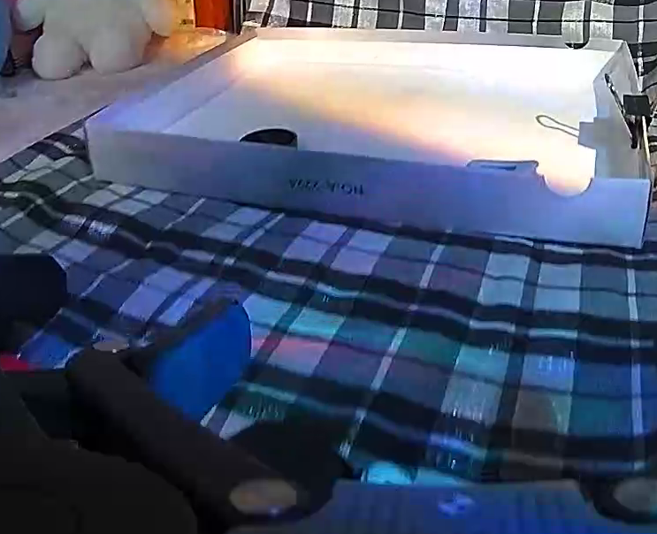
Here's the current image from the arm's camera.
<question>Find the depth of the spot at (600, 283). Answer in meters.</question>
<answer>0.255 meters</answer>
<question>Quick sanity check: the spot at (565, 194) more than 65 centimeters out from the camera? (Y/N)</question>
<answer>N</answer>
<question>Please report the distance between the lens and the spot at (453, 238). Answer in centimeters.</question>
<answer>29.2 centimeters</answer>
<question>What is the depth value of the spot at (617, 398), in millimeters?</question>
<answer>202 millimeters</answer>
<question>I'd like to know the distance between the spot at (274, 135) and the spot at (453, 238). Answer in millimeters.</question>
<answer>135 millimeters</answer>
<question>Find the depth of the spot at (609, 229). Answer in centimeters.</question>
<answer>26.8 centimeters</answer>
